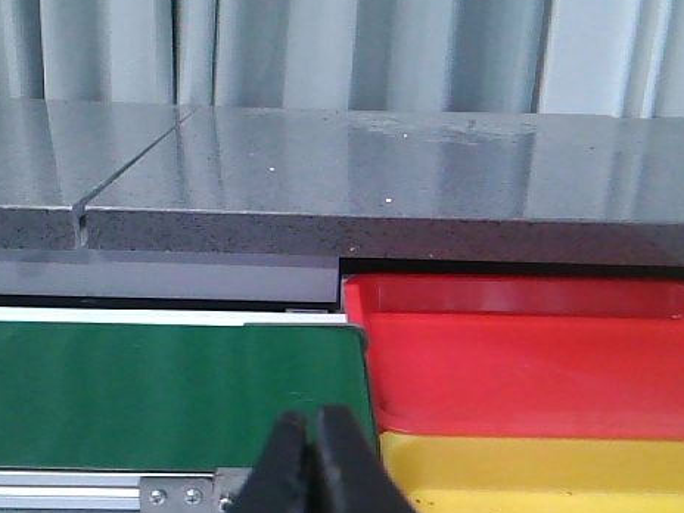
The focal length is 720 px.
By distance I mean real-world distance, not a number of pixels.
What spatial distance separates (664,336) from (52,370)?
48.7 centimetres

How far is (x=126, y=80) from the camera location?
123.3cm

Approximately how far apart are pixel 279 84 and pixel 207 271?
71.3cm

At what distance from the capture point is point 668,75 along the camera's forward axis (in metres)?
1.202

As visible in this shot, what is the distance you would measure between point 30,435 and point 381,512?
12.03 inches

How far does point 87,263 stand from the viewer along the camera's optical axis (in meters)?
0.637

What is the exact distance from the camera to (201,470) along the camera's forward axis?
32.4cm

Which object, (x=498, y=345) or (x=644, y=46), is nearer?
(x=498, y=345)

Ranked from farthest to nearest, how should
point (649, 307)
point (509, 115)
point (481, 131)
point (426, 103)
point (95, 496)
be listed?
1. point (426, 103)
2. point (509, 115)
3. point (481, 131)
4. point (649, 307)
5. point (95, 496)

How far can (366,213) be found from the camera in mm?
622

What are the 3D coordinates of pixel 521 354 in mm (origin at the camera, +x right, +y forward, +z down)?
(142, 584, 78)

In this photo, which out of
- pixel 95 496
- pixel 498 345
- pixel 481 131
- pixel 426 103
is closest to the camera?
pixel 95 496

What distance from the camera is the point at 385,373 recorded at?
0.545 metres

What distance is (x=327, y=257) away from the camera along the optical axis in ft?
2.056

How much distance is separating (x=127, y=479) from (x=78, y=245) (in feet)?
1.124

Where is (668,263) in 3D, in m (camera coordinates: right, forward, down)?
(0.274, 0.630, 0.006)

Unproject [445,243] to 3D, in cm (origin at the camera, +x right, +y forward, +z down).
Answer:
(8.8, 62.2, -1.1)

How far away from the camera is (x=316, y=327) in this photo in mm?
465

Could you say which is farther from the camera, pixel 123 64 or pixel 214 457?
pixel 123 64

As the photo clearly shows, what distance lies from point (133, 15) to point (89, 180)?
60.4 cm

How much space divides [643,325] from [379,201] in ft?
0.829

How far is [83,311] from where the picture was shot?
641mm

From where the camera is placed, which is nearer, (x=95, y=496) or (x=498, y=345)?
(x=95, y=496)
